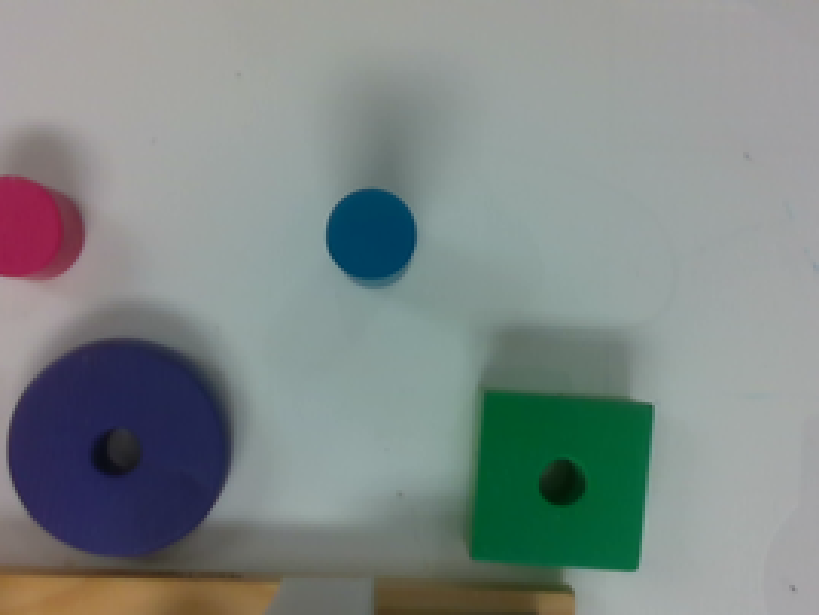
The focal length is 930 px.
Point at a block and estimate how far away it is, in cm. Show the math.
Position in the image: (561, 494)
Edge pixels: (555, 564), (567, 397)
Apparent span = √((567 − 555)² + (564 − 397)²) = 167 px
True span ≈ 5.9 cm
Distance = focal length × true span / apparent span = 930 × 5.9 / 167 = 32.9 cm
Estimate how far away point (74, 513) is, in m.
0.336
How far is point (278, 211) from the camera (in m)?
0.352
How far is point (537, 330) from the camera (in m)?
0.357
